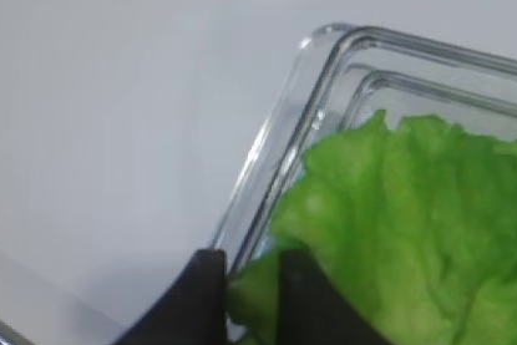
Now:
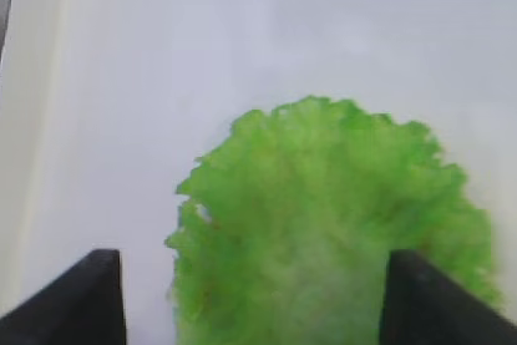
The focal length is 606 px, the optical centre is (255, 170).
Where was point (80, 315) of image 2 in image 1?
on the gripper
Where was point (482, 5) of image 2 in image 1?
out of view
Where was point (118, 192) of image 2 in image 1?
out of view
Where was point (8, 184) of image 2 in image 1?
out of view
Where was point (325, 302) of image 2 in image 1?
out of view
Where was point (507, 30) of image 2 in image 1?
out of view
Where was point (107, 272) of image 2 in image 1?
on the gripper
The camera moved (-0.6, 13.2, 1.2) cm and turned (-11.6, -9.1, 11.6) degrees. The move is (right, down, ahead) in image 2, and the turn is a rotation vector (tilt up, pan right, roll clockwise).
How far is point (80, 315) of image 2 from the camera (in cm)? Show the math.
In image 1: it moves with the camera, so can't triangulate
Depth by eye ≈ 9.5 cm
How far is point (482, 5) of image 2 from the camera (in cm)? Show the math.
In image 1: out of view, so can't triangulate
Depth by eye ≈ 18.9 cm
